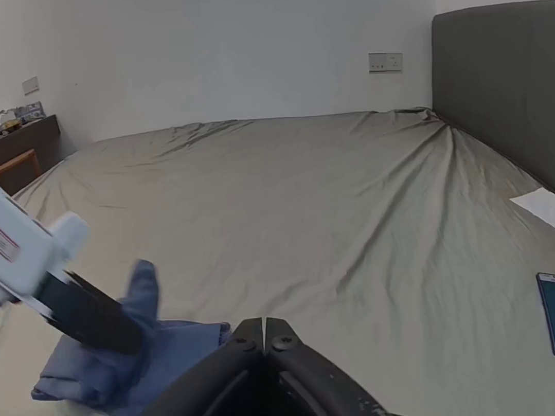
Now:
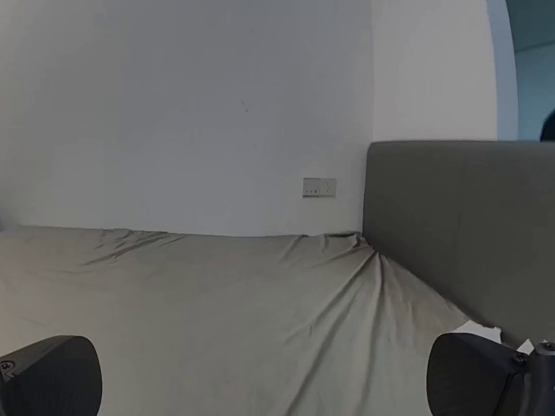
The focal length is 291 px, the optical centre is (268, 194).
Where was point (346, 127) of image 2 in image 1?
[406, 1]
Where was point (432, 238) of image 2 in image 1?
[502, 103]
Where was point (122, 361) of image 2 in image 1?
[200, 221]
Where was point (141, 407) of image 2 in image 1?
[218, 256]
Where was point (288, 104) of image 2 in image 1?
out of view
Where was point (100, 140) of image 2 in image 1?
[158, 45]
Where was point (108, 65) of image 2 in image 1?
out of view
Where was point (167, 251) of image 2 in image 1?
[238, 134]
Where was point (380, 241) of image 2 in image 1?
[451, 115]
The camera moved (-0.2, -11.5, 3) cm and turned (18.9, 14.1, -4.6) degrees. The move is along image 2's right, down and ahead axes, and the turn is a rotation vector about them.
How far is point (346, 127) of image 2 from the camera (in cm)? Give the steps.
In image 1: (406, 1)
Lens distortion: too large to triangulate
Depth by eye ~ 145.2 cm
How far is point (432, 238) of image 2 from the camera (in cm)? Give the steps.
In image 1: (502, 103)
Lens distortion: too large to triangulate
Depth by eye ~ 88.5 cm
